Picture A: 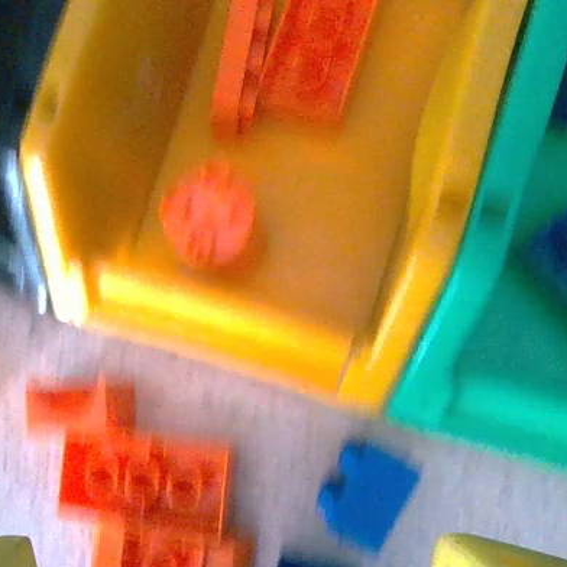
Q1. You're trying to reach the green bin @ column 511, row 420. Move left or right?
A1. Hmm, right.

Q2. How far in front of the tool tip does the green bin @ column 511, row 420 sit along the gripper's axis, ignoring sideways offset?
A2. Close to 7.4 cm.

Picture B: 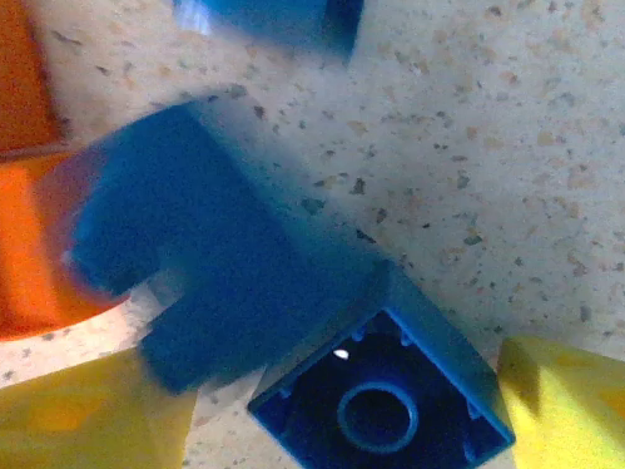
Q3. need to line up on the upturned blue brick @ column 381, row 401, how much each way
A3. 0.6 cm right and 0.3 cm down, roughly.

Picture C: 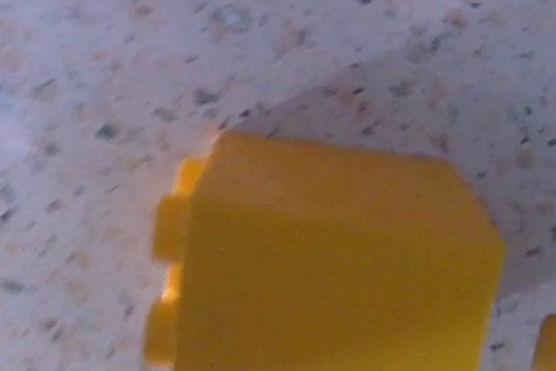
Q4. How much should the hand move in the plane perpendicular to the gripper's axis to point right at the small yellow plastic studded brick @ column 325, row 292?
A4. Correction is 0.8 cm right and 1.6 cm up.

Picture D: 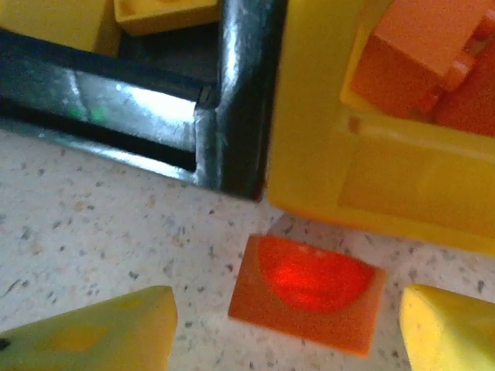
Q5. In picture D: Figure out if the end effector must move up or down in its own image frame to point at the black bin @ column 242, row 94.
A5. Up, in its own frame.

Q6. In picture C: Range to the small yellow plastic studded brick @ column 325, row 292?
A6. I'd say 8.0 cm.

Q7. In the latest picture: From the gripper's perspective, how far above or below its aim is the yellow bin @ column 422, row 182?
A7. Offset is 4.3 cm up.

